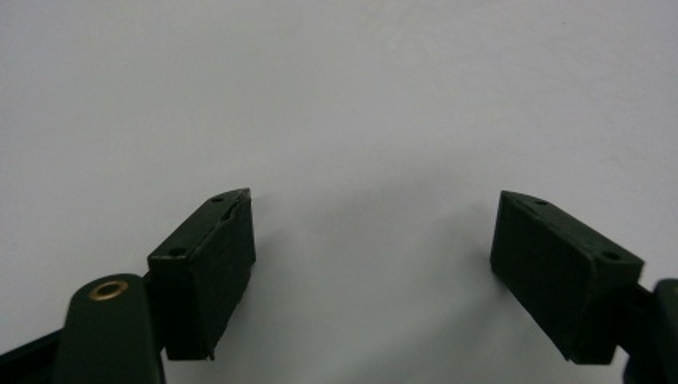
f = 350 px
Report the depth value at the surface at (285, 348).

Roughly 101 mm.

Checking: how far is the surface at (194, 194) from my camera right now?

I'd estimate 121 mm.

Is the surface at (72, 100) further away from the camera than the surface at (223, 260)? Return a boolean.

True

